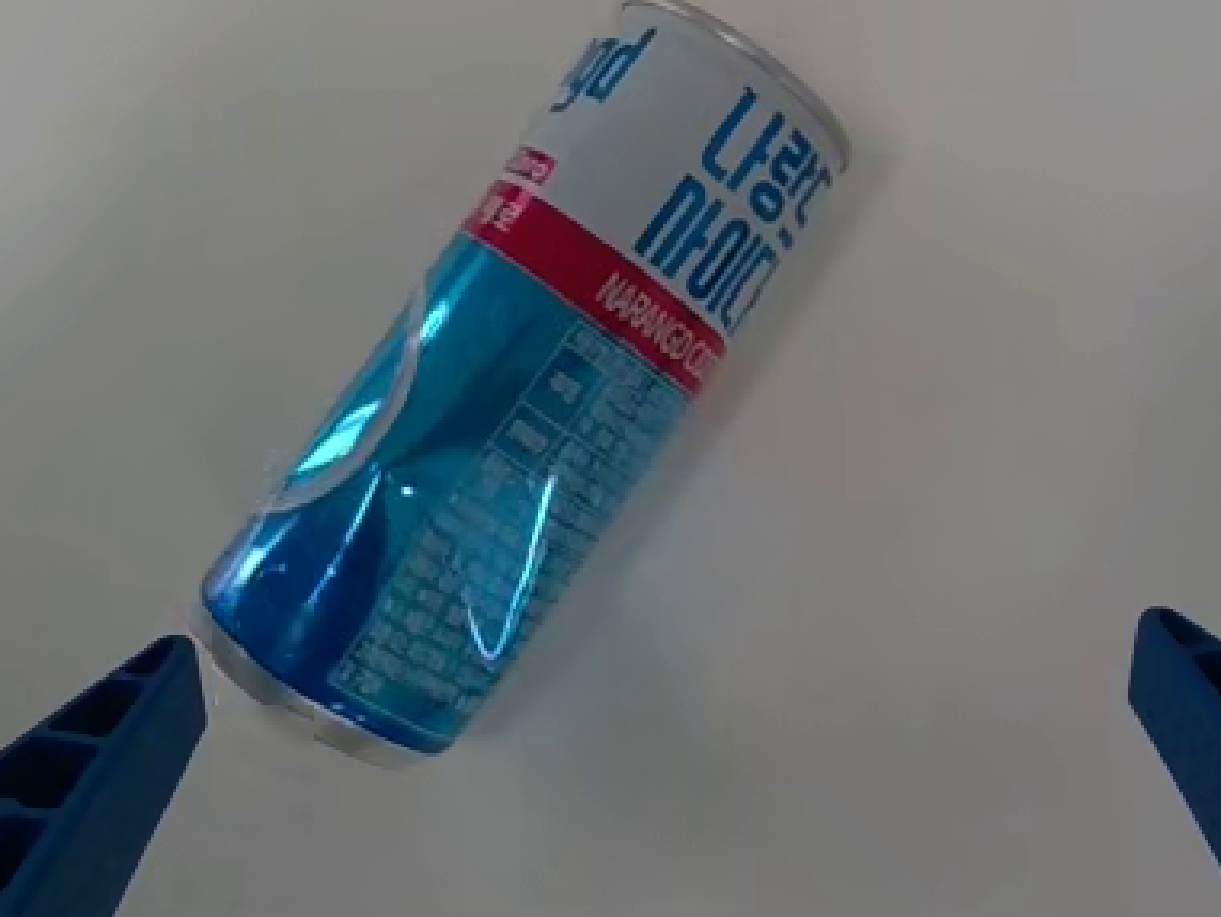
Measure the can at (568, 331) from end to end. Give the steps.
Physical span ≈ 12.9 cm
Opposite edges: (298, 711), (767, 53)
Apparent span = √((767 - 298)² + (711 - 53)²) = 808 px
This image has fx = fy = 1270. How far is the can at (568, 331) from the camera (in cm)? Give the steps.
Distance = focal length × physical span / apparent span = 1270 × 12.9 / 808 = 20.3 cm
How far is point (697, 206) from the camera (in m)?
0.206
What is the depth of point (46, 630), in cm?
25.6
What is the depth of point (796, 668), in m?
0.234
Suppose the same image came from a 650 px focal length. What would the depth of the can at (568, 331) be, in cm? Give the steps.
Distance = focal length × physical span / apparent span = 650 × 12.9 / 808 = 10.4 cm
